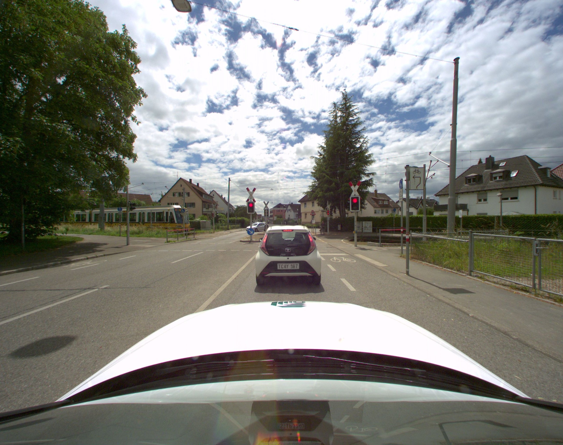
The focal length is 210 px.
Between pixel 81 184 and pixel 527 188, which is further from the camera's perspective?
pixel 527 188

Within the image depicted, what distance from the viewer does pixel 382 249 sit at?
11794mm

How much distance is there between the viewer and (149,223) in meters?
26.7

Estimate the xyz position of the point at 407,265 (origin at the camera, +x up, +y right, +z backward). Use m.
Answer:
(-1.47, 4.10, -7.06)

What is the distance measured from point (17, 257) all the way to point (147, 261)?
6222 millimetres

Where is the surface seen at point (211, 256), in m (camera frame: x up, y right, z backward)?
(-1.62, -3.46, -9.88)

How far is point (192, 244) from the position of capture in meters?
15.3

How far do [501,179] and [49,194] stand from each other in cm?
4905

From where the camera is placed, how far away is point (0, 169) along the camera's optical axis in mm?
8232

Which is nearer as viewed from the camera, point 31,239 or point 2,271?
point 2,271

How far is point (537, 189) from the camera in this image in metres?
26.1

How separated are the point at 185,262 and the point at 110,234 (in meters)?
20.2

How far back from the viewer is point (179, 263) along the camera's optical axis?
26.7 feet

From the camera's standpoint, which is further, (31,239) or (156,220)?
(156,220)

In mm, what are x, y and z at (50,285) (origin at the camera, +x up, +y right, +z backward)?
(-1631, -5996, -5387)

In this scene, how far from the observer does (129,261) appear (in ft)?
28.8

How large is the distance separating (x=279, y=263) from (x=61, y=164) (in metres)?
12.7

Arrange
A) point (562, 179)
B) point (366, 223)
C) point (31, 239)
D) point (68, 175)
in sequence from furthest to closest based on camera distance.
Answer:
point (562, 179) → point (366, 223) → point (31, 239) → point (68, 175)

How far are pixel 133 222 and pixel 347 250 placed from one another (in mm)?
28968

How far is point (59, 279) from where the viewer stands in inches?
242

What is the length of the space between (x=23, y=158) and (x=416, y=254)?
15777mm

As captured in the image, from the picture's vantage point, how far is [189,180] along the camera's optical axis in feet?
194

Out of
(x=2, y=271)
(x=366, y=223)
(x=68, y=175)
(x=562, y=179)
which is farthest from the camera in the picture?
(x=562, y=179)
